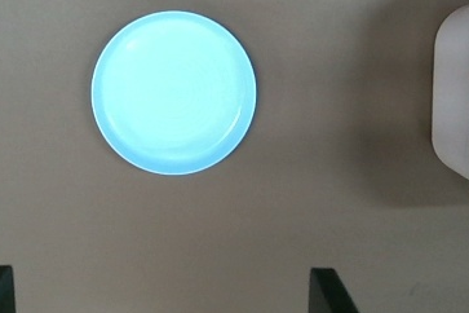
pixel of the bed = not in frame
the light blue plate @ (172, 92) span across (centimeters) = 18.7
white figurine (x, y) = white figurine not visible
